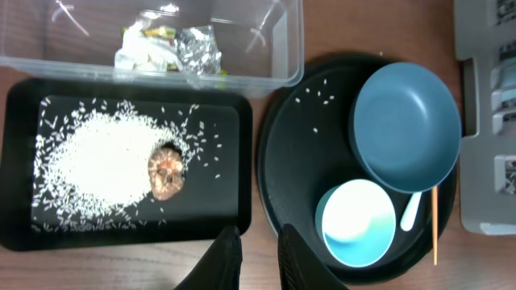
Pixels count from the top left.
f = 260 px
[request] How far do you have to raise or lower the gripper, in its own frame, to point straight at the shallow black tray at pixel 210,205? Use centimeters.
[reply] down 16.1
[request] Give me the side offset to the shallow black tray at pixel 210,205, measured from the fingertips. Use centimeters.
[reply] left 6.7
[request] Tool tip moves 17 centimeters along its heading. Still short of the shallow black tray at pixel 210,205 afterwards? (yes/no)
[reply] yes
